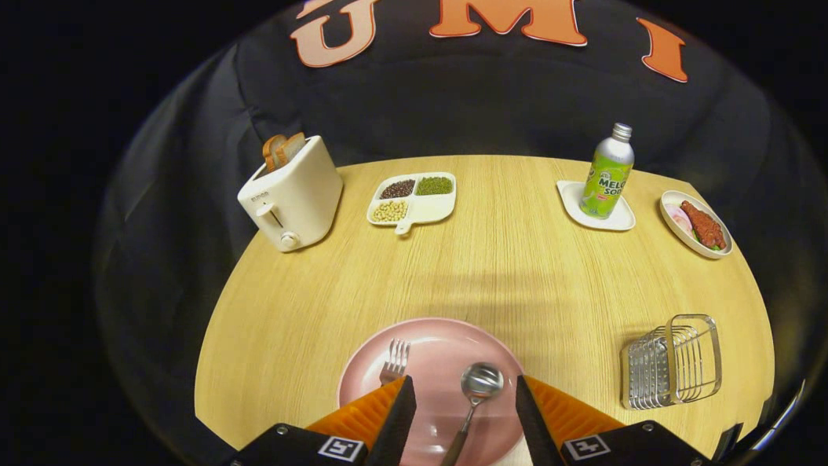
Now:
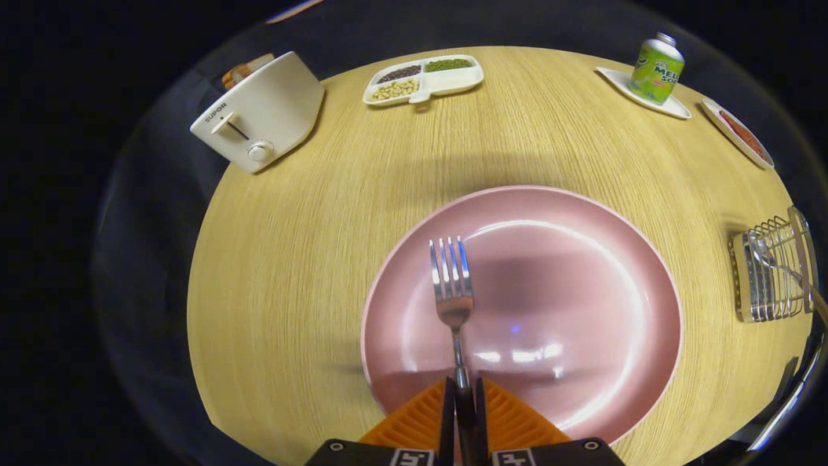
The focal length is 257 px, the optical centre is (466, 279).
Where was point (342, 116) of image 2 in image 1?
[351, 224]
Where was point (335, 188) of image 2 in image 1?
[339, 289]
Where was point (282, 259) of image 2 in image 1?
[296, 328]
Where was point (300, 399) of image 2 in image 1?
[288, 416]
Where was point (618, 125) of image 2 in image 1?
[545, 255]
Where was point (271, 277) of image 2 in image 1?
[287, 337]
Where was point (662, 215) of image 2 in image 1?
[552, 332]
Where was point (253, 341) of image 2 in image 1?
[263, 373]
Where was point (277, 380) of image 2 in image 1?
[275, 402]
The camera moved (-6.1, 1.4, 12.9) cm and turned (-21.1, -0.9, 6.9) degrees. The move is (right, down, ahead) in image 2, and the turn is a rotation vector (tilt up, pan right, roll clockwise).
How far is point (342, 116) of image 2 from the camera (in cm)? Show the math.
Match in image 1: (351, 224)
Lens distortion: too large to triangulate
Estimated depth ~ 25.7 cm
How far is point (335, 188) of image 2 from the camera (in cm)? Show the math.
Match in image 1: (339, 289)
Lens distortion: too large to triangulate
Estimated depth ~ 21.7 cm
